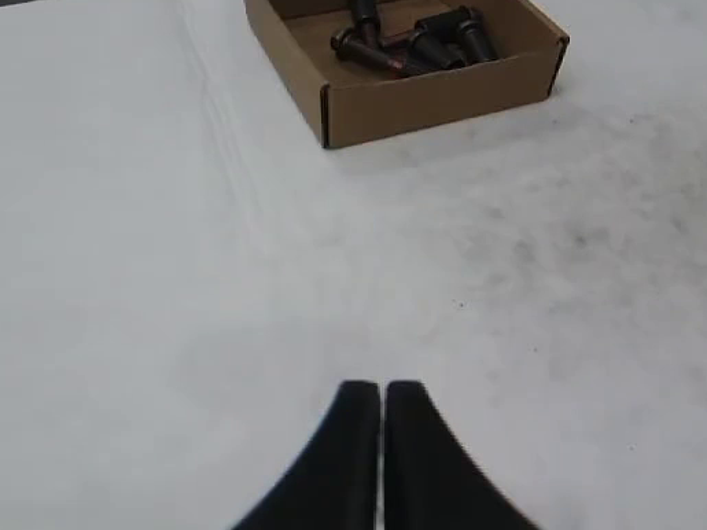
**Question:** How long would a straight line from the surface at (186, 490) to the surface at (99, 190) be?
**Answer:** 174 mm.

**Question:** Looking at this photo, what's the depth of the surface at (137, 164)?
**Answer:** 365 mm.

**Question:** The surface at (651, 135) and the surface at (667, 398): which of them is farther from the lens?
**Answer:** The surface at (651, 135).

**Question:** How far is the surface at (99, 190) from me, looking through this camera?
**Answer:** 350 mm.

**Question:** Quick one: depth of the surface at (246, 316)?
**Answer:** 295 mm.

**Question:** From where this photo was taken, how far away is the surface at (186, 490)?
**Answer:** 242 mm.

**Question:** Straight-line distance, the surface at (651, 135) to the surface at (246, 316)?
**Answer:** 260 mm.

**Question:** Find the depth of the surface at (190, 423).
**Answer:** 260 mm.

